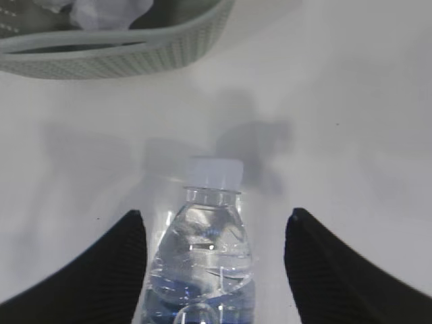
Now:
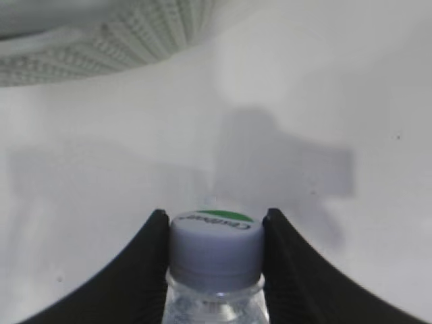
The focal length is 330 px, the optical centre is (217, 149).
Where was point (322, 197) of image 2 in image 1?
[283, 163]
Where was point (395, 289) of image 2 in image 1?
[332, 226]
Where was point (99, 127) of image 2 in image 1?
[134, 111]
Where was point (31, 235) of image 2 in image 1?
[82, 184]
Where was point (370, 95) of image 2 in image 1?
[316, 96]
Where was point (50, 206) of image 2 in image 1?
[98, 164]
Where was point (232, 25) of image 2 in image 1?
[227, 48]
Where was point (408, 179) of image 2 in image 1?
[340, 152]
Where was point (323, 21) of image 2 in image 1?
[286, 47]
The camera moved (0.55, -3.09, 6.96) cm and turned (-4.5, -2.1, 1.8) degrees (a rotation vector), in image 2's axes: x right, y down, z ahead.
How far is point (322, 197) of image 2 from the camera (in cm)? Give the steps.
Same point in image 1: (283, 163)
Lens distortion: small
With the camera's turn undone = (283, 163) rotated by (4.5, 2.1, -1.8) degrees = (296, 135)
Shift in y = 135 - 197 = -62 px
Pixels from centre = 135 - 149 = -14 px
Depth = (focal length * move down - pixels from centre * move ahead) / shift = (330 * (-3.09) - (-14) * 6.96) / (-62) = (-1019.7 - (-97.44)) / (-62) = -922.26 / (-62) = 14.9 cm
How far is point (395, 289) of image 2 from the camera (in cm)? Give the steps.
Same point in image 1: (332, 226)
Lens distortion: small
With the camera's turn undone = (332, 226) rotated by (4.5, 2.1, -1.8) degrees = (346, 196)
Shift in y = 196 - 289 = -93 px
Pixels from centre = 196 - 149 = 47 px
Depth = (focal length * move down - pixels from centre * move ahead) / shift = (330 * (-3.09) - 47 * 6.96) / (-93) = (-1019.7 - 327.12) / (-93) = -1346.82 / (-93) = 14.5 cm
